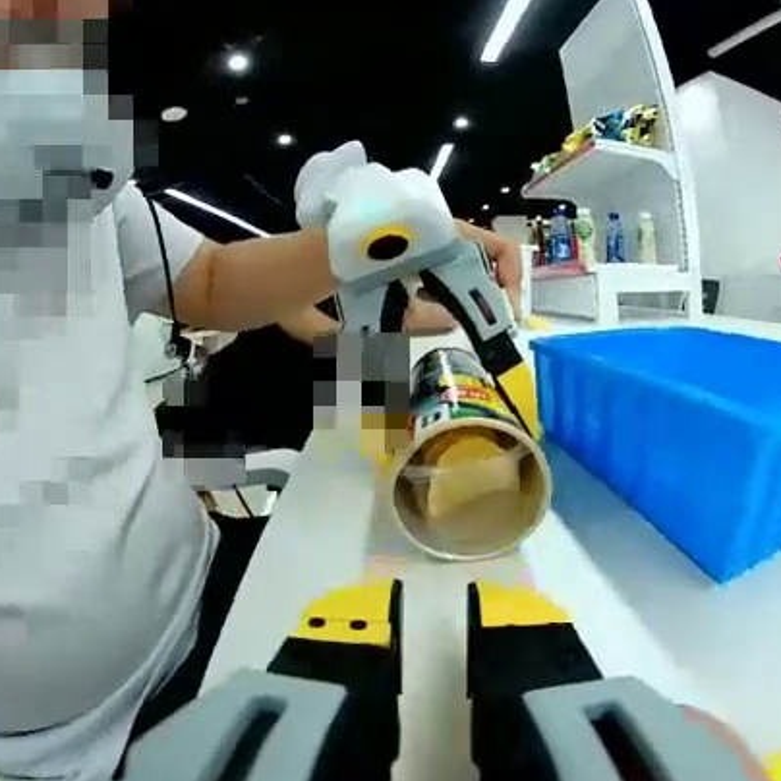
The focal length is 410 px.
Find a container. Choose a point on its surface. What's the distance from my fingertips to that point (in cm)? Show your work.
Where the fingertips would meet: at (476, 552), depth ≈ 12.8 cm
Container: at (470, 478), depth ≈ 17.7 cm
Forward = object depth - fingertip depth = 17.7 - 12.8 = 4.9 cm
Right of the fingertips ≈ 0.1 cm
Down from the fingertips ≈ -1.4 cm
Straight-line distance = √(forward² + right² + down²) = √(4.9² + 0.1² + (-1.4)²) = 5.1 cm
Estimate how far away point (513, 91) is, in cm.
301.8
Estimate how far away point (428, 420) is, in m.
0.172
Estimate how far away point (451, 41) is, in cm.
225.9
